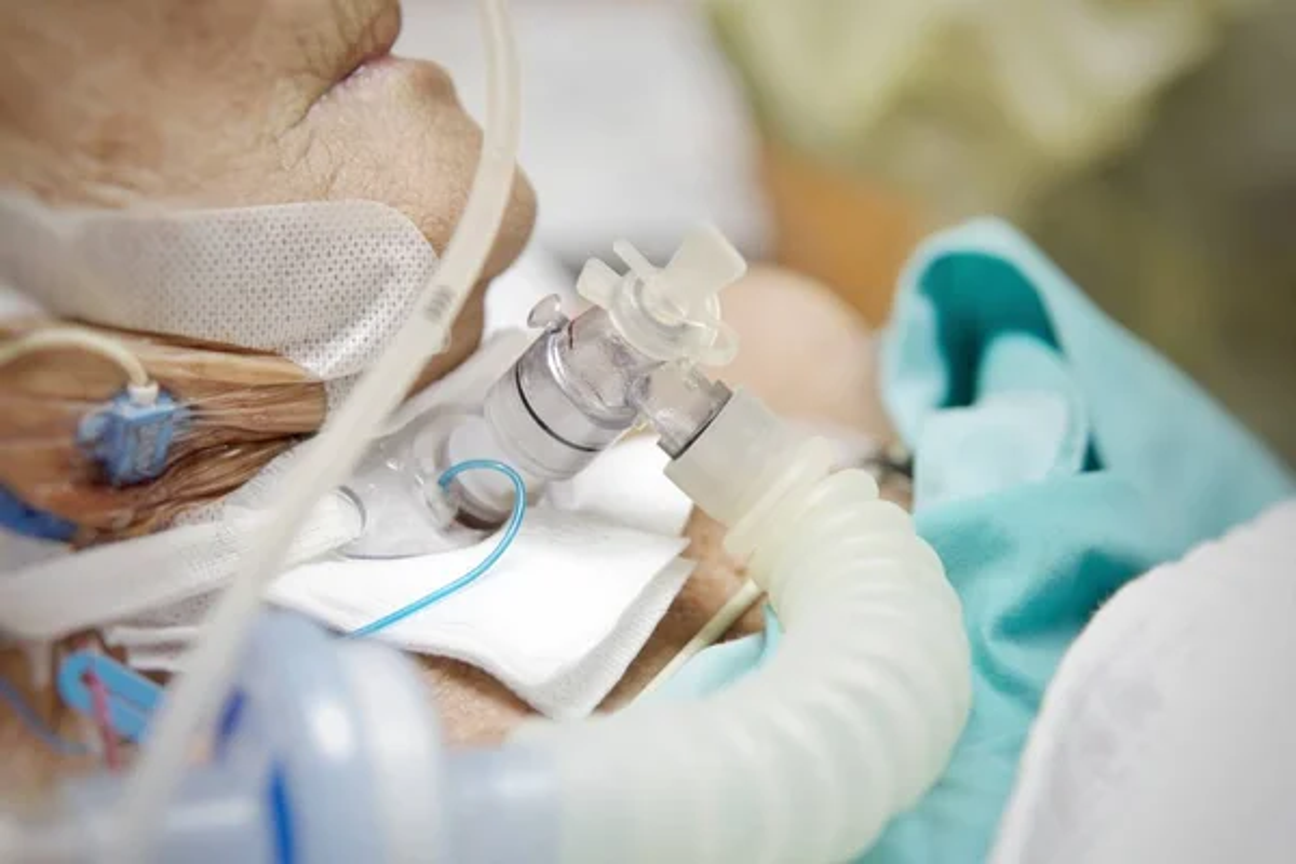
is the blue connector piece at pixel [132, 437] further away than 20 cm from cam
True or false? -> True
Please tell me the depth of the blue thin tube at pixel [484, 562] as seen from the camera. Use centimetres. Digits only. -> 41.0
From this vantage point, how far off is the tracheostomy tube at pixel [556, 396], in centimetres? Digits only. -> 40.7
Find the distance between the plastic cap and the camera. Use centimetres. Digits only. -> 39.2
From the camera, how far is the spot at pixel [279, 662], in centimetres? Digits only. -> 32.4
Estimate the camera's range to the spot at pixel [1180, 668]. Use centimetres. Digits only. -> 39.3
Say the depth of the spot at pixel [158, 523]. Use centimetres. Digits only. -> 38.5
